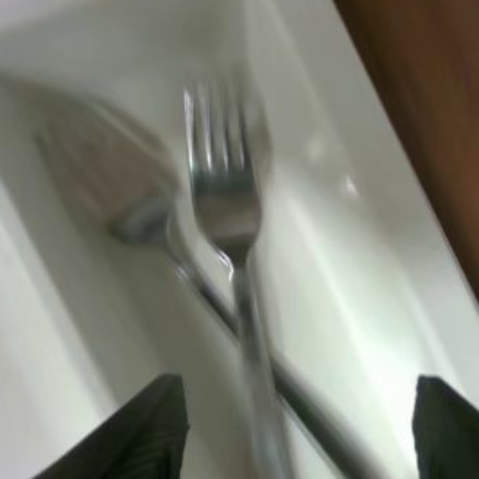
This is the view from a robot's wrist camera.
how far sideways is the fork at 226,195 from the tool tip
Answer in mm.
Roughly 28 millimetres to the left.
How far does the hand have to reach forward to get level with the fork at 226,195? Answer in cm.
10 centimetres from the fingertips.
